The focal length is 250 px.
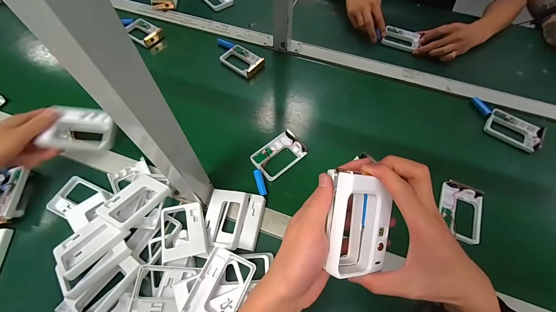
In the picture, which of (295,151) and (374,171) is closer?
(374,171)

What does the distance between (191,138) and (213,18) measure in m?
0.435

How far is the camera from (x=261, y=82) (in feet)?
2.084

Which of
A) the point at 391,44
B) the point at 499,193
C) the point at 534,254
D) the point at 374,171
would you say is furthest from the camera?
the point at 391,44

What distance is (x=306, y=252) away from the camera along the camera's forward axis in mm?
213

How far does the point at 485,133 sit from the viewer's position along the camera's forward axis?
0.548 metres

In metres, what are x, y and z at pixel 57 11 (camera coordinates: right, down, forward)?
(-0.123, -0.081, 0.141)

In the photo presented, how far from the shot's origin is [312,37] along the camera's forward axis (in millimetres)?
713

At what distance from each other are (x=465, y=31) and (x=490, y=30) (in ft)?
0.339

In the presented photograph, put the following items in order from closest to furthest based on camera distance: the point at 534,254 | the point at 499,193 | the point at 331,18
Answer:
the point at 534,254
the point at 499,193
the point at 331,18

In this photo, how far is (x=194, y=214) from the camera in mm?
422

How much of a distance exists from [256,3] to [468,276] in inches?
31.25

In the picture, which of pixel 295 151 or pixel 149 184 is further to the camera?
pixel 295 151

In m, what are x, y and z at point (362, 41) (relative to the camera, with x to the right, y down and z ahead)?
(0.230, -0.310, 0.689)

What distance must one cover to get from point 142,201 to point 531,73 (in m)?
1.006

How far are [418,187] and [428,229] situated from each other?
3.6cm

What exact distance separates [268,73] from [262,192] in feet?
1.095

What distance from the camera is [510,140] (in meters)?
0.526

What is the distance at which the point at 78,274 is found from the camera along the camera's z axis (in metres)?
0.363

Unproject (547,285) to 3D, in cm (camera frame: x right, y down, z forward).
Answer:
(47.4, 22.7, 44.7)

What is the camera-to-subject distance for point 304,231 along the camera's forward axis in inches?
8.56

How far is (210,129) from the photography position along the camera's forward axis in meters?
0.508

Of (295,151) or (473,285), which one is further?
(295,151)
